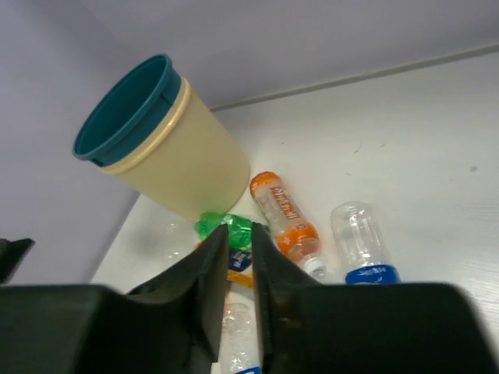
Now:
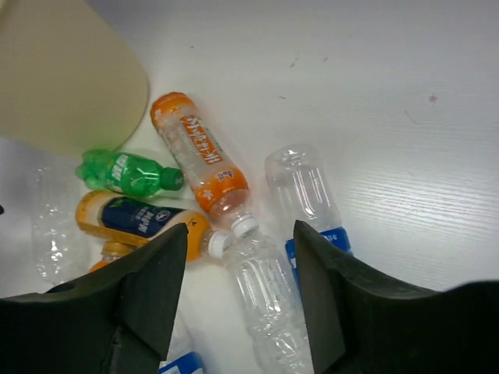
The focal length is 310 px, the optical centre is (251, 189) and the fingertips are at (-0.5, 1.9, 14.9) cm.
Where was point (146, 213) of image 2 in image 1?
[241, 254]
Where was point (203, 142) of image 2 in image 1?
[286, 204]
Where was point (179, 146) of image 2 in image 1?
[268, 207]
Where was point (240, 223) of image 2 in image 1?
[310, 263]
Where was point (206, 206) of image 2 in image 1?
[285, 249]
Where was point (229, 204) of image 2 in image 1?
[303, 248]
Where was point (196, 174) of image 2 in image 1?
[279, 226]
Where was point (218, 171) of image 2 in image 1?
[295, 224]
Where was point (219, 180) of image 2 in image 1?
[296, 230]
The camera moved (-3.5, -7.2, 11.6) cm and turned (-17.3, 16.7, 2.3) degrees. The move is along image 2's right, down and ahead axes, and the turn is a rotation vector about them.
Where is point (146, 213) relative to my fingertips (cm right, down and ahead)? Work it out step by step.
Match in image 1: (241, 254)
Lens distortion: small
Corrected for the turn = (241, 254) rotated by (17.3, -16.7, -2.3) degrees = (148, 162)
Disparity in y = 162 − 213 = -51 px
Pixels from centre = 162 − 189 = -27 px
Depth = (focal length × move down − pixels from centre × move ahead) ÷ disparity = (310 × (-7.2) − (-27) × 11.6) ÷ (-51) = (-2232 − (-313.2)) ÷ (-51) = -1918.8 ÷ (-51) = 37.6 cm
Right of the camera = (x − centre x) × depth ÷ focal length = (146 − 251) × 37.6 ÷ 310 = -12.7 cm
Down from the camera = (y − centre y) × depth ÷ focal length = (213 − 189) × 37.6 ÷ 310 = 2.9 cm
Offset = (right, down, depth) − fingertips = (-12.7, 2.9, 37.6) − (-0.5, 1.9, 14.9) = (-12.2, 1.0, 22.7) cm
Between the fingers? no
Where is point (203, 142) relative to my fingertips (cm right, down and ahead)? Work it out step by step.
Match in image 1: (286, 204)
Lens distortion: small
Corrected for the turn = (286, 204) rotated by (17.3, -16.7, -2.3) degrees = (192, 108)
Disparity in y = 108 − 142 = -34 px
Pixels from centre = 108 − 189 = -81 px
Depth = (focal length × move down − pixels from centre × move ahead) ÷ disparity = (310 × (-7.2) − (-81) × 11.6) ÷ (-34) = (-2232 − (-939.6)) ÷ (-34) = -1292.4 ÷ (-34) = 38.0 cm
Right of the camera = (x − centre x) × depth ÷ focal length = (203 − 251) × 38.0 ÷ 310 = -5.9 cm
Down from the camera = (y − centre y) × depth ÷ focal length = (142 − 189) × 38.0 ÷ 310 = -5.8 cm
Offset = (right, down, depth) − fingertips = (-5.9, -5.8, 38.0) − (-0.5, 1.9, 14.9) = (-5.4, -7.7, 23.1) cm
Between the fingers? no
